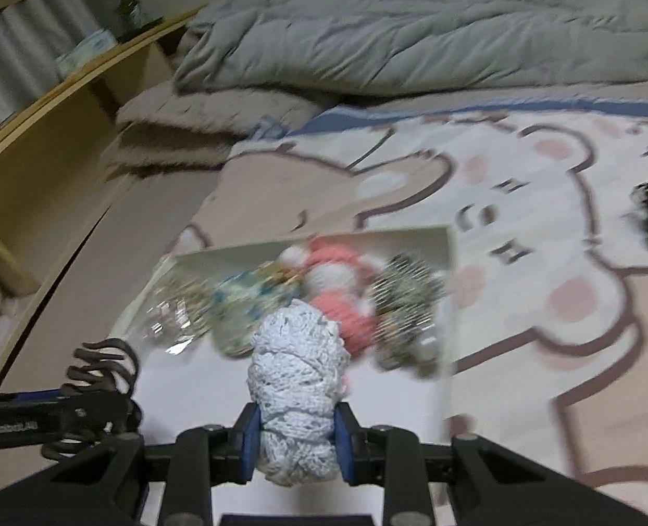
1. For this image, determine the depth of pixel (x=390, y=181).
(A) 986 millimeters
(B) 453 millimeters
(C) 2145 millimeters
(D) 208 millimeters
B
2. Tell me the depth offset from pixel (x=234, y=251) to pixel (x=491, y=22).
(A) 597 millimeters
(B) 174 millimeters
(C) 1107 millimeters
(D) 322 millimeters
B
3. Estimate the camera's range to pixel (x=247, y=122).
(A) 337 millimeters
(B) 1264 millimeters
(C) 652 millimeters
C
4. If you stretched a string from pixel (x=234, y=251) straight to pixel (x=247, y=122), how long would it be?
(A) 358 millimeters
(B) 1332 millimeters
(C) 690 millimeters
A
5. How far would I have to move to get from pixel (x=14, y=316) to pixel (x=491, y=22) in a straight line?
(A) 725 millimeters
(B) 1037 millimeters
B
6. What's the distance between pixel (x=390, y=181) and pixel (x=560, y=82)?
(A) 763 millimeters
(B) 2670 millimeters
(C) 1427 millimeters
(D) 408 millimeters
D
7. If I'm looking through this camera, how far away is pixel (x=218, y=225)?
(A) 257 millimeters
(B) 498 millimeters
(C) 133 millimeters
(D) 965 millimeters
B
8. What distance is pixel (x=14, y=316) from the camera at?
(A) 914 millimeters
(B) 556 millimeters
B
